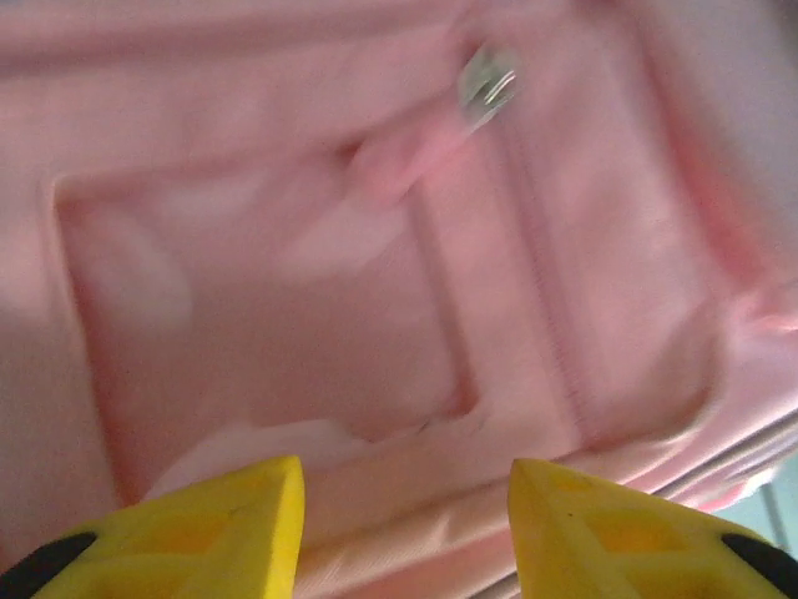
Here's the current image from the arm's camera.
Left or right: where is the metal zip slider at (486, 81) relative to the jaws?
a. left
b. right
b.

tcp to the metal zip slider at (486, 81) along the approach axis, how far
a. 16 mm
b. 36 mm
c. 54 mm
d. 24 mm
c.

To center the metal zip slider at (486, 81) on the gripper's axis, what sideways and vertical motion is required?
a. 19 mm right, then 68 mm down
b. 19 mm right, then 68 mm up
b.

